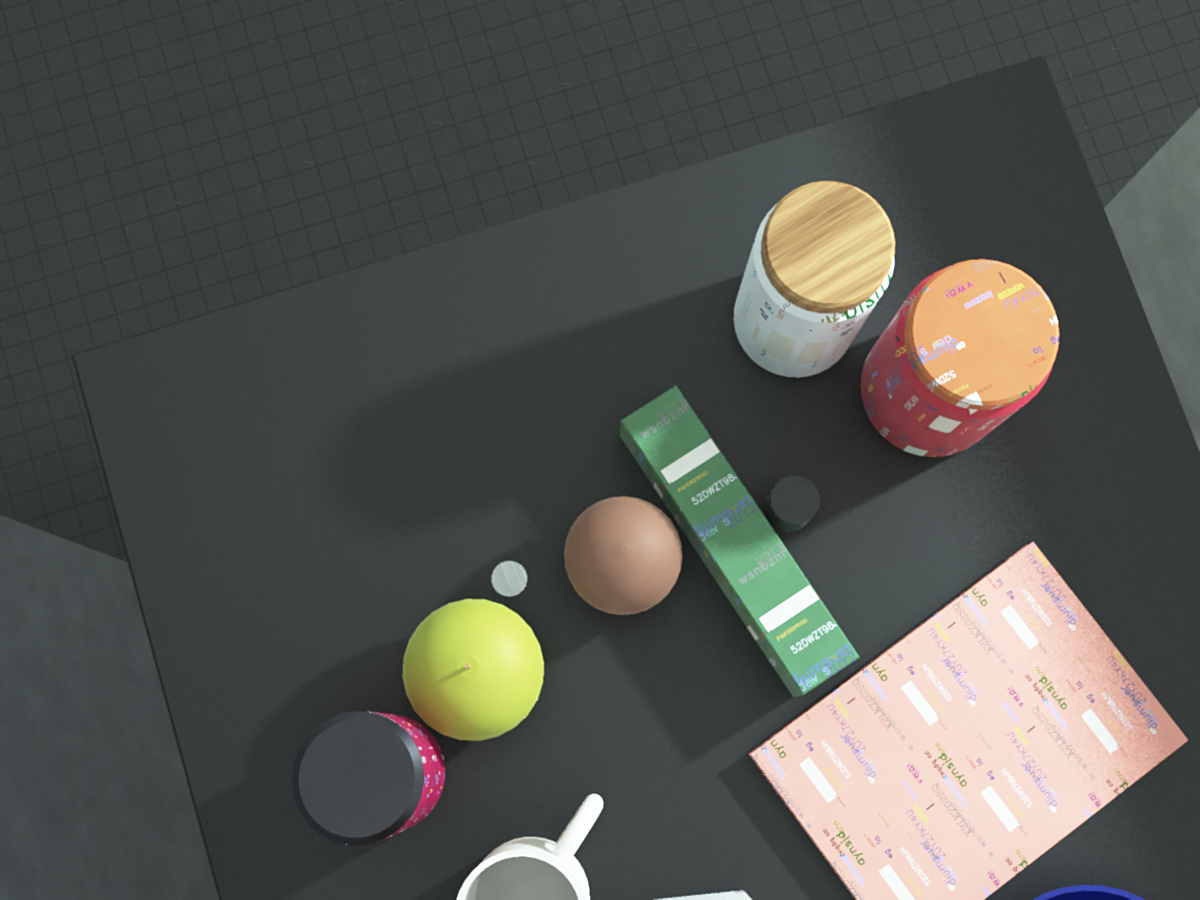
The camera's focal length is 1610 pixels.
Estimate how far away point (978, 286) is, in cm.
82.8
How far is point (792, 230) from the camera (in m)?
0.82
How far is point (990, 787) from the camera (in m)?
0.91
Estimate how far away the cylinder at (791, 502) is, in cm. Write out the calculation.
Real size ≈ 3.4 cm
Edges: (770, 524), (811, 483)
Size in pixels = √((811 - 770)² + (524 - 483)²) = 58 px
Distance from the camera = focal length · real size / size in pixels = 1610 · 3.4 / 58 = 94.4 cm
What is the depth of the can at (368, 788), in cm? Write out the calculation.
Real size ≈ 6.4 cm
Edges: (368, 712), (368, 843)
Size in pixels = 843 - 712 = 131 px
Distance from the camera = focal length · real size / size in pixels = 1610 · 6.4 / 131 = 78.7 cm
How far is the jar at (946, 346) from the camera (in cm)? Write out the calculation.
Real size ≈ 8.1 cm
Edges: (903, 303), (1013, 413)
Size in pixels = √((1013 - 903)² + (413 - 303)²) = 156 px
Distance from the camera = focal length · real size / size in pixels = 1610 · 8.1 / 156 = 83.6 cm
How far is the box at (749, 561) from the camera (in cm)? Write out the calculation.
Real size ≈ 18.2 cm
Edges: (645, 405), (827, 678)
Size in pixels = √((827 - 645)² + (678 - 405)²) = 328 px
Distance from the camera = focal length · real size / size in pixels = 1610 · 18.2 / 328 = 89.3 cm
